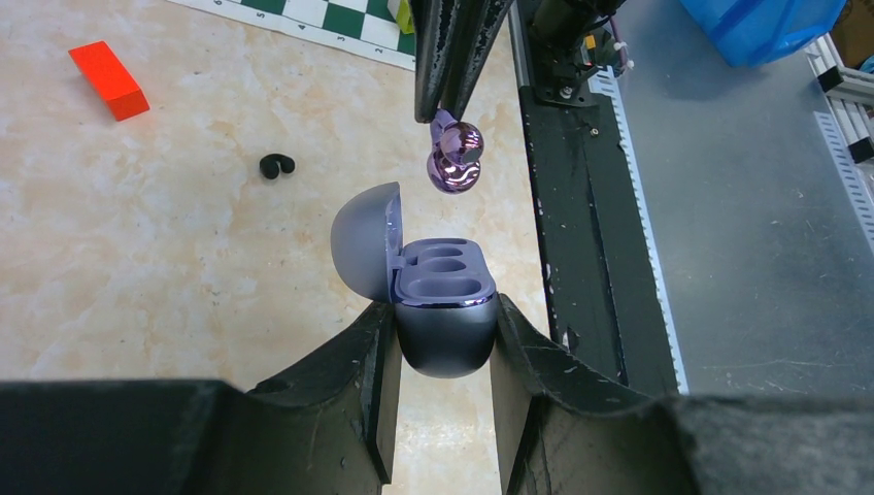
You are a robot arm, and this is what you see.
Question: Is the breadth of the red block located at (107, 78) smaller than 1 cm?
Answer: Nope.

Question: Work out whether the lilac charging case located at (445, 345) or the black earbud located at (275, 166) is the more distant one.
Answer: The black earbud.

